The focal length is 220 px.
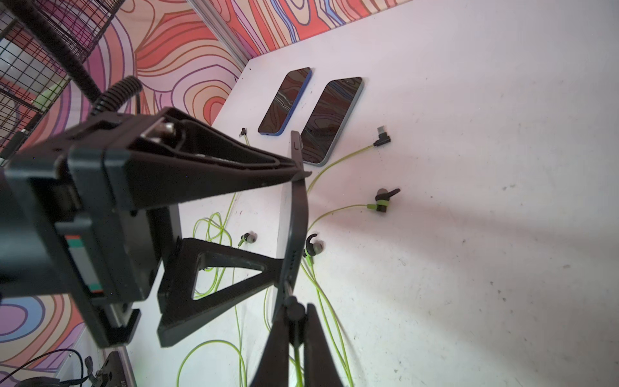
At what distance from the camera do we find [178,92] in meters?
0.600

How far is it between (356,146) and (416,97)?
93 mm

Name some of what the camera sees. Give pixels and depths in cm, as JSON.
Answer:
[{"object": "plug", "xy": [293, 310], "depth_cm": 8.7}]

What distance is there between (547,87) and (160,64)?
0.726 metres

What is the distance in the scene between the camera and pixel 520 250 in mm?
166

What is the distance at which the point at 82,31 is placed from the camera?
420 mm

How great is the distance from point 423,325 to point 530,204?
125 millimetres

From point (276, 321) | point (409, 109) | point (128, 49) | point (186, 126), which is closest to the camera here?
point (276, 321)

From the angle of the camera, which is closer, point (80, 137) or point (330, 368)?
point (330, 368)

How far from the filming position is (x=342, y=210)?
0.268 meters

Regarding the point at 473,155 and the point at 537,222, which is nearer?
the point at 537,222

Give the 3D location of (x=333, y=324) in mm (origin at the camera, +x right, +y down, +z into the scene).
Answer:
(35, 123, 217)

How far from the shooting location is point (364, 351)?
194 mm

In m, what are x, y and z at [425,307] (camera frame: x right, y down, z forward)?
(0.107, 0.090, 0.183)

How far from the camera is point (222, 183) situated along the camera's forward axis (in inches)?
3.76

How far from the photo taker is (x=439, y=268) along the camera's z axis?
0.189 metres

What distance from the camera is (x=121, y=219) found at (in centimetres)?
8.5

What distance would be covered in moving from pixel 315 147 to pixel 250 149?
214 millimetres
